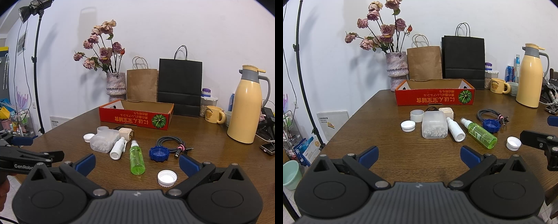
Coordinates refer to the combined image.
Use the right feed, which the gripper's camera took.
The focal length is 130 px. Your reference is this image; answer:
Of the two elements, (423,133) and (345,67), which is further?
(345,67)

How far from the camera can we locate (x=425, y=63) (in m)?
0.75

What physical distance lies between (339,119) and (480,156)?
1.21 metres

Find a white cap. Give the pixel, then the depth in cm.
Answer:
[408,126], 36.5 cm

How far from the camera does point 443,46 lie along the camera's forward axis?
0.69 meters

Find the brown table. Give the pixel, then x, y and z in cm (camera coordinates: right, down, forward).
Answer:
(389, 143), at (-7.8, 7.3, 32.2)

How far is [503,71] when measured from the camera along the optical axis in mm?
792

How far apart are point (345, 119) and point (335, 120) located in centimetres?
11.9

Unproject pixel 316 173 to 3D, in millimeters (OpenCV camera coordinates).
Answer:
(-63, 36, 54)

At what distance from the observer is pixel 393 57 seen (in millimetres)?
675

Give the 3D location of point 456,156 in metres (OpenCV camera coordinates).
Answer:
(0.080, 0.091, 0.263)

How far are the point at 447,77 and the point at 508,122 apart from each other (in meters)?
0.46

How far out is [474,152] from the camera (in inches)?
4.39

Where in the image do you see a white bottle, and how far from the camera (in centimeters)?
(455, 129), 31.4 centimeters

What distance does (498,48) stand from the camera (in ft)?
2.36

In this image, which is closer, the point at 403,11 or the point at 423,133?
the point at 423,133

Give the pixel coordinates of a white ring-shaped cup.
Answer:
[417,115]

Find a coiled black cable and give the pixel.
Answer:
(491,114)

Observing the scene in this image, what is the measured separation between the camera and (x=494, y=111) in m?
0.41

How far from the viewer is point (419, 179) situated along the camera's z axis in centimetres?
21.6

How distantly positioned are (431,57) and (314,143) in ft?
4.72

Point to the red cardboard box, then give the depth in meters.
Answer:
(434, 99), 0.525 meters

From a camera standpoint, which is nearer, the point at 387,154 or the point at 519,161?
the point at 519,161
